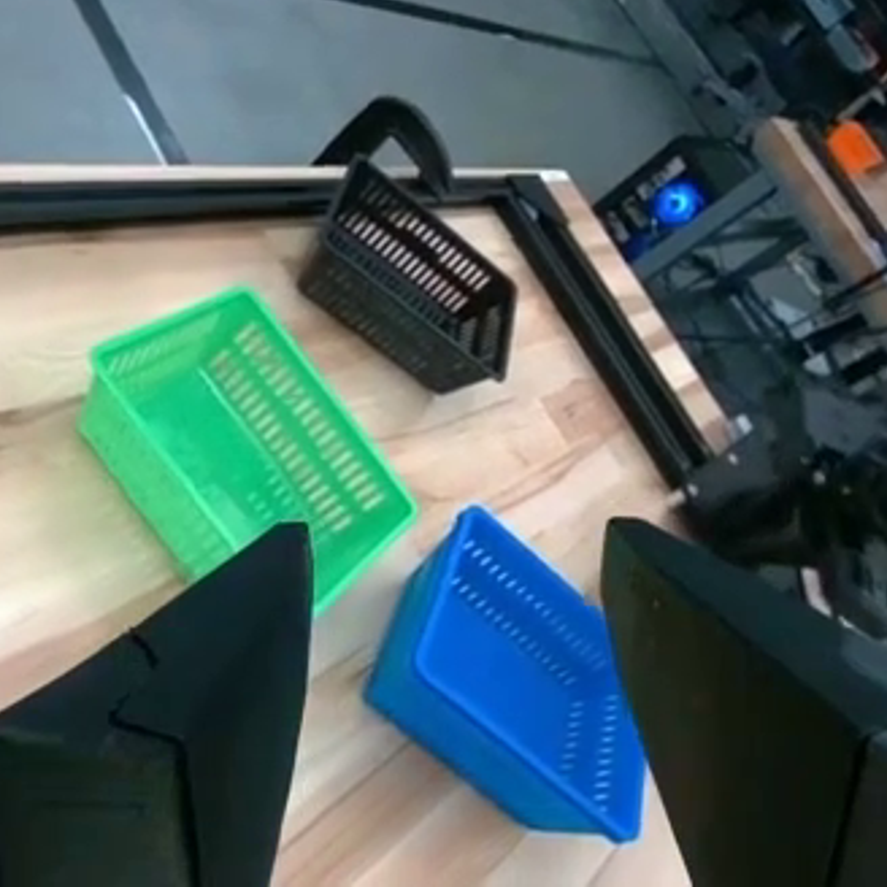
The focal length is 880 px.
(1) Looking at the black basket at pixel x=436, y=277, how wide is it, in cm? Use a full sentence.
Solution: To fit around the black basket at pixel x=436, y=277, the fingers should spread 16.0 cm.
(2) which one closer to camera, the green basket at pixel x=233, y=444 or the black basket at pixel x=436, y=277? Use a full sentence.
Solution: Of the green basket at pixel x=233, y=444 and the black basket at pixel x=436, y=277, the one in front from the camera's view is the green basket.
(3) Depth estimate for the blue basket at pixel x=496, y=685, please. (Unit: cm) Use a full sentence.
Solution: The blue basket at pixel x=496, y=685 has a depth from the camera of 49.8 cm.
